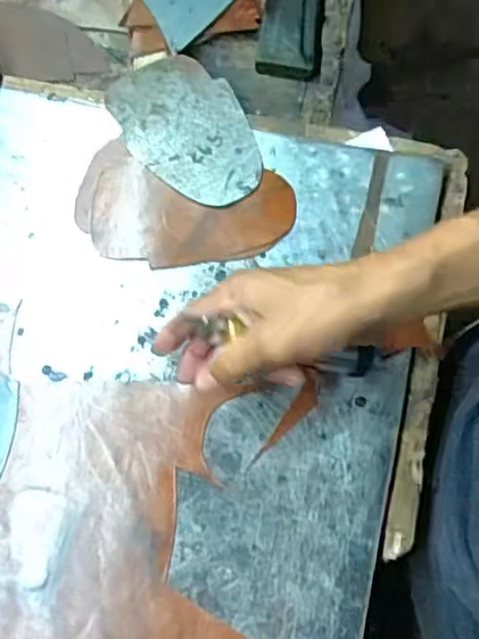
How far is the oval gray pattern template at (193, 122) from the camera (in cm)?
53.2
